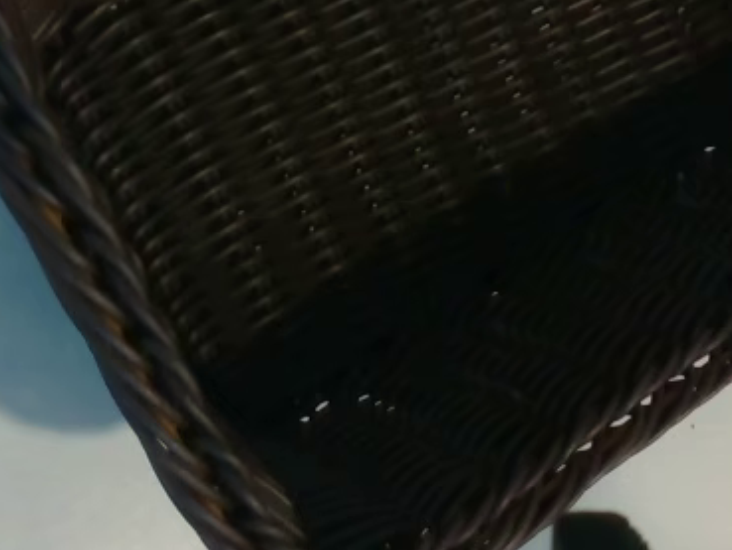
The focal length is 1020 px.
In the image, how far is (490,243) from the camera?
314mm

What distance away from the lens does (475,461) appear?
0.247 meters

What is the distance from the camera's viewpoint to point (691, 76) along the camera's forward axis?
0.342 metres

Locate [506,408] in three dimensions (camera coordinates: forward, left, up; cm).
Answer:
(26.0, -3.5, -3.3)

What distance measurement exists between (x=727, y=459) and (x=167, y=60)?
0.241 metres

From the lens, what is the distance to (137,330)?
0.199 metres

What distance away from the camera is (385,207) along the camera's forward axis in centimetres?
30.2

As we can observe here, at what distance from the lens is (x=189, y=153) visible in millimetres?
275

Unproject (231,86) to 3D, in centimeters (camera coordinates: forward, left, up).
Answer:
(27.7, 3.7, 5.1)

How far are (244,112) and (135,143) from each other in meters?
0.032

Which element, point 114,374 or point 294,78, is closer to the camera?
point 114,374

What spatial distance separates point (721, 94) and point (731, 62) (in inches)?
0.46

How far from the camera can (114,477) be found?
0.292m

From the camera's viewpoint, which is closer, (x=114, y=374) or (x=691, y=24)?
(x=114, y=374)

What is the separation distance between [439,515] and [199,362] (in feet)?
0.273

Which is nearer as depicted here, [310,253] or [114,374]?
[114,374]

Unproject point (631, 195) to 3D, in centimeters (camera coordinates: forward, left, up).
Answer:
(32.4, -8.3, 2.5)

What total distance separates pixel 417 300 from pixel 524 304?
0.102 feet

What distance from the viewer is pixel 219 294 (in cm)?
28.2

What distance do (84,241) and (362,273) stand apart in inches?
4.65

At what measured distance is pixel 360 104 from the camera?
11.65 inches
